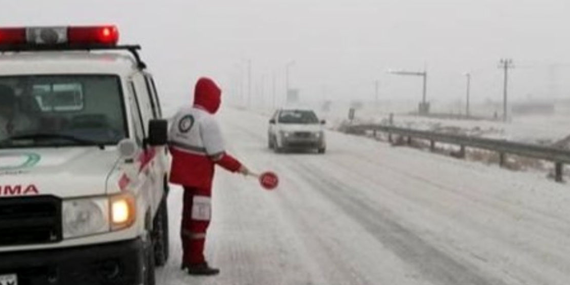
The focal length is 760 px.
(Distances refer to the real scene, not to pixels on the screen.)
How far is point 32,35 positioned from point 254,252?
313cm

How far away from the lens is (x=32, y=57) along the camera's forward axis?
258 inches

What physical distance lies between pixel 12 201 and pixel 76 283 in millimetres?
593

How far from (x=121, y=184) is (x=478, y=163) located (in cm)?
1641

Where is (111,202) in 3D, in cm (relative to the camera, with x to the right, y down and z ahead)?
(-102, 35, 464)

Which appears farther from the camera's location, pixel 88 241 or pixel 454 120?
pixel 454 120

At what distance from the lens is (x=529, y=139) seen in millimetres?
32809

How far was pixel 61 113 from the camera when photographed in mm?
5944

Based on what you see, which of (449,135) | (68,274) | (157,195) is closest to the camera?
(68,274)

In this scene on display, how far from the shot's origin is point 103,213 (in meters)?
4.63

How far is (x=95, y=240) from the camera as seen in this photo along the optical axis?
15.1ft

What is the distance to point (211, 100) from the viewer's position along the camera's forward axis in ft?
22.8

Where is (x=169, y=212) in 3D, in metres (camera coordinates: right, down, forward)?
(-1.66, 1.00, 11.29)

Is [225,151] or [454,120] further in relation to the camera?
[454,120]

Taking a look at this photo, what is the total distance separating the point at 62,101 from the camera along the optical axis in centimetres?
600

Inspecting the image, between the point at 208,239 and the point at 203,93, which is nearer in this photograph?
the point at 203,93

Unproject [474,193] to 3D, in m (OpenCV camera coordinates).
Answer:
(3.30, 0.89, 13.09)

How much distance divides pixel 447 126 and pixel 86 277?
46.1 meters

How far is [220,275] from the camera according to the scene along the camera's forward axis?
7.09 metres

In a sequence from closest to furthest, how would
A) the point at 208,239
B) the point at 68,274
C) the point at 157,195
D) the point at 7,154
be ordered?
the point at 68,274 → the point at 7,154 → the point at 157,195 → the point at 208,239

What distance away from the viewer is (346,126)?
39.5 meters

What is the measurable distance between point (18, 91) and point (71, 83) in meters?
0.38

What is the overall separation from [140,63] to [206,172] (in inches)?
48.8
